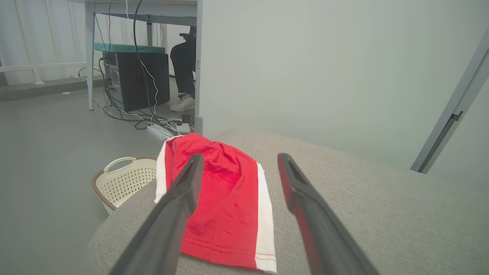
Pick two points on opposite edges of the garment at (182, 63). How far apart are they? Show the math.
Physical size ≈ 40.8 cm
Opposite edges: (182, 92), (183, 43)
Apparent size = √((183 − 182)² + (92 − 43)²) = 49 px
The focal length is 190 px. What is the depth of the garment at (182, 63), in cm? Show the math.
Depth = focal length × physical size ÷ apparent size = 190 × 40.8 ÷ 49 = 158.2 cm
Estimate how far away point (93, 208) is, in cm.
74.4
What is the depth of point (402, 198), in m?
0.33
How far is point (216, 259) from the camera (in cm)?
20.9
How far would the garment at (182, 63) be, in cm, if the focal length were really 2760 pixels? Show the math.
Depth = focal length × physical size ÷ apparent size = 2760 × 40.8 ÷ 49 = 2298.1 cm
